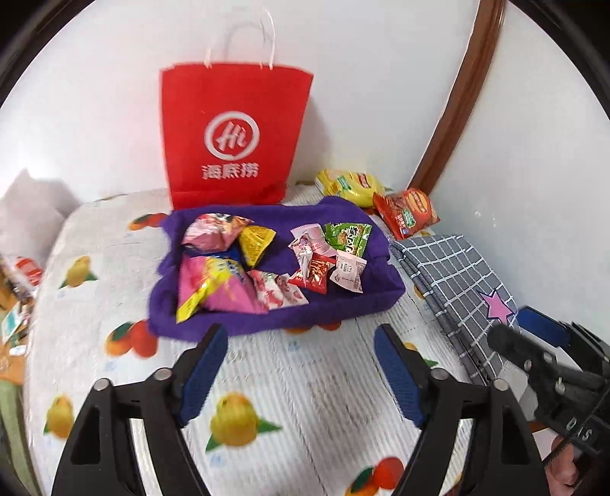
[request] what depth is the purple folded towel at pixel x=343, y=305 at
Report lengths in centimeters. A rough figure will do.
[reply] Approximately 30 cm.
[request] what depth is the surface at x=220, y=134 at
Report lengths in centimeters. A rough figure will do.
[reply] Approximately 30 cm.
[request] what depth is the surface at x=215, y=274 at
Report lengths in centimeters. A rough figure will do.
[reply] Approximately 24 cm.
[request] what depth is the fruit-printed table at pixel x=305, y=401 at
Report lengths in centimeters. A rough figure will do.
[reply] Approximately 24 cm.
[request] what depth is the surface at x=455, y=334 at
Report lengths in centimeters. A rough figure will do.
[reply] Approximately 32 cm.
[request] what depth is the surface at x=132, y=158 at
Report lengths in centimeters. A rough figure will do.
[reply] Approximately 36 cm.
